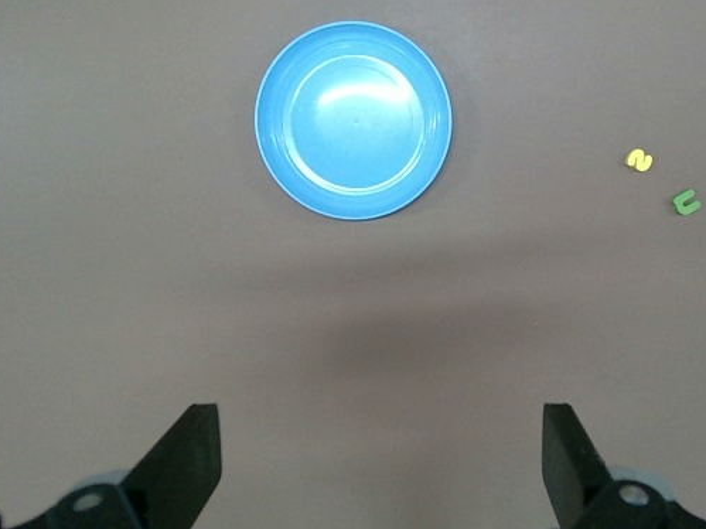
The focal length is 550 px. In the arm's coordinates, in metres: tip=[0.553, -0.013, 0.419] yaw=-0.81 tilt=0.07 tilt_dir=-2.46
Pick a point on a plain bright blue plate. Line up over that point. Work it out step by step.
Plain bright blue plate: pixel (354, 119)
Where the gripper would land: (410, 204)
Gap right in the image ≈ -0.056 m
Gap up in the image ≈ 0.091 m
Image right, in the arm's axes = (cos(yaw), sin(yaw)) = (cos(-0.81), sin(-0.81)) = (0.689, -0.724)
Image up, in the arm's axes = (-sin(yaw), cos(yaw)) = (0.724, 0.689)
Move = gap right · image right + gap up · image up = -0.056 · (0.689, -0.724) + 0.091 · (0.724, 0.689) = (0.027, 0.103) m
Goal = tip + move = (0.553, -0.013) + (0.027, 0.103) = (0.580, 0.090) m
Length of the move = √(0.027² + 0.103²) = 0.106 m
Already lined up (within 0.02 m)? 0.106 ≥ 0.02, so no
